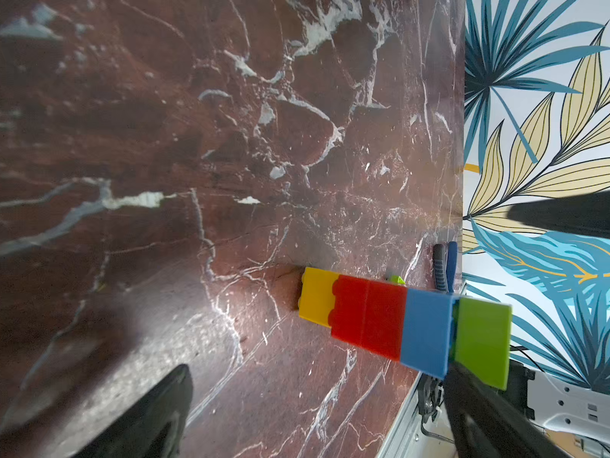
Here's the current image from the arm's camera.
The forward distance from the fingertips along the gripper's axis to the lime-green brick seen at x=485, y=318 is twenty-one millimetres.
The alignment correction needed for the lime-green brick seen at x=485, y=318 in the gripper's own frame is seventy-three millimetres right and five millimetres up.
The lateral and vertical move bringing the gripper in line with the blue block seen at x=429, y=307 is forty-nine millimetres right and seven millimetres up.
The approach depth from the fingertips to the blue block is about twenty-five millimetres.
